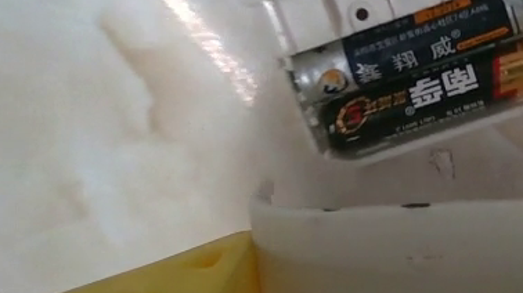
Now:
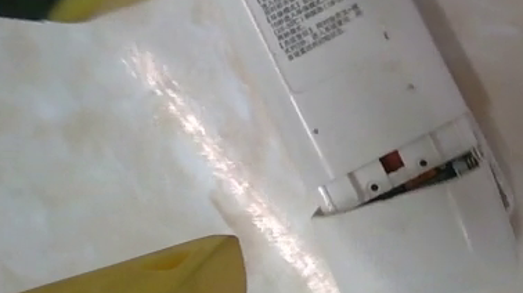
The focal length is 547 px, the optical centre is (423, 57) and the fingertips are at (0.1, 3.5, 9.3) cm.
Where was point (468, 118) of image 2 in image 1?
out of view
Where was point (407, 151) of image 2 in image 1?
out of view
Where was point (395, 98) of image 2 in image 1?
out of view
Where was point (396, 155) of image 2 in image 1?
out of view
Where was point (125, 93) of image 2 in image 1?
out of view
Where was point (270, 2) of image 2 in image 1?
out of view
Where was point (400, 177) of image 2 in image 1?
[408, 3]
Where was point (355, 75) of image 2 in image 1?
out of view
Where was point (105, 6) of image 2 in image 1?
out of view
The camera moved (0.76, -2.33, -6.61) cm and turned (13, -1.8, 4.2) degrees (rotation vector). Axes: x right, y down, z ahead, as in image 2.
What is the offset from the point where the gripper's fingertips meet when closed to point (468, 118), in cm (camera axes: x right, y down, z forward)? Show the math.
Match in image 1: out of view, so can't triangulate
Depth by eye ≈ 16.0 cm
Right of the camera = (x - centre x) × depth / focal length = (468 - 423) × 16.0 / 547 = 1.3 cm
Down from the camera = (y - centre y) × depth / focal length = (118 - 57) × 16.0 / 547 = 1.8 cm
Offset = (right, down, depth) - fingertips = (1.3, 1.8, 16.0) - (0.1, 3.5, 9.3) = (1.2, -1.7, 6.7) cm
If I closed now, would that point be between the fingertips? no
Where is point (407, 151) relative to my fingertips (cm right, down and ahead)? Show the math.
Match in image 1: out of view, so can't triangulate
Depth by eye ≈ 15.6 cm
Right of the camera = (x - centre x) × depth / focal length = (407 - 423) × 15.6 / 547 = -0.5 cm
Down from the camera = (y - centre y) × depth / focal length = (151 - 57) × 15.6 / 547 = 2.7 cm
Offset = (right, down, depth) - fingertips = (-0.5, 2.7, 15.6) - (0.1, 3.5, 9.3) = (-0.6, -0.8, 6.3) cm
If I closed now, would that point be between the fingertips? no
